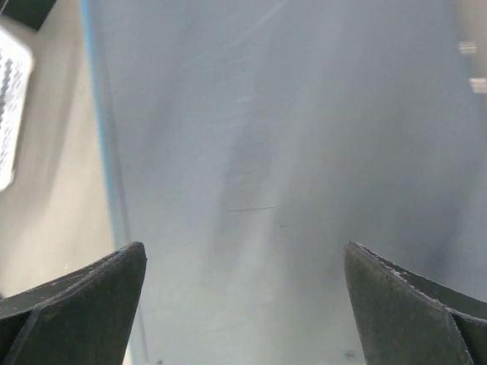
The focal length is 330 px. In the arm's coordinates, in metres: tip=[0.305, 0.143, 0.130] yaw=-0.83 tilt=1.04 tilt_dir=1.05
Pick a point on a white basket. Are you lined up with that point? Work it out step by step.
White basket: pixel (9, 60)
Where the gripper would land if lowered vertically: (297, 245)
Offset right in the image: about -0.372 m
Offset up in the image: about 0.220 m
Image right, in the arm's axes = (cos(yaw), sin(yaw)) = (cos(-0.83), sin(-0.83)) = (0.675, -0.738)
Image up, in the arm's axes = (-sin(yaw), cos(yaw)) = (0.738, 0.675)
Move = offset right * image right + offset up * image up = -0.372 * (0.675, -0.738) + 0.220 * (0.738, 0.675) = (-0.089, 0.423) m
Goal = tip + move = (0.305, 0.143) + (-0.089, 0.423) = (0.216, 0.566) m
Distance to move = sqrt((-0.089)^2 + 0.423^2) = 0.432 m
Lined up (within 0.02 m)? 0.432 >= 0.02, so no
